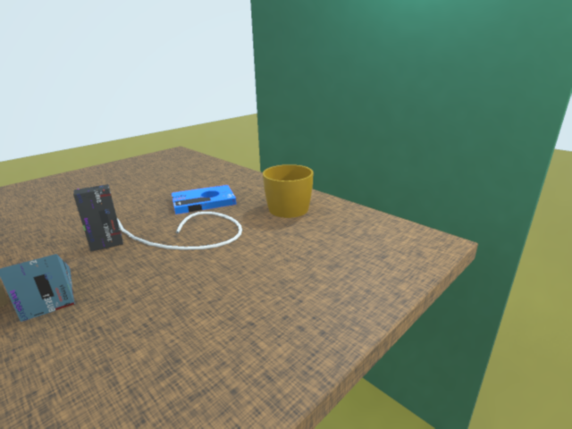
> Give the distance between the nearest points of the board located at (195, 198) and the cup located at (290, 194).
6 centimetres.
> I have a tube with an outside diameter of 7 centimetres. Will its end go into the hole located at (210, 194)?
Nope.
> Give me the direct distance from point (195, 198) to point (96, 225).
19 centimetres.
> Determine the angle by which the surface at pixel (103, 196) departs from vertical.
0°.
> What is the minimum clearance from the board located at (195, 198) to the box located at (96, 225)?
11 centimetres.
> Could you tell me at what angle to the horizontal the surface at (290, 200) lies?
83°.
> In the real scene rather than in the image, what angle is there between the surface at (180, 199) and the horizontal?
0°.
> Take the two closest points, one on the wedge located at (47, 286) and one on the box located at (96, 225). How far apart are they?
4 centimetres.
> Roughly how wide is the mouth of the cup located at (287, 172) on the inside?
8 centimetres.
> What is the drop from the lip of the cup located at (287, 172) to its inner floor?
7 centimetres.
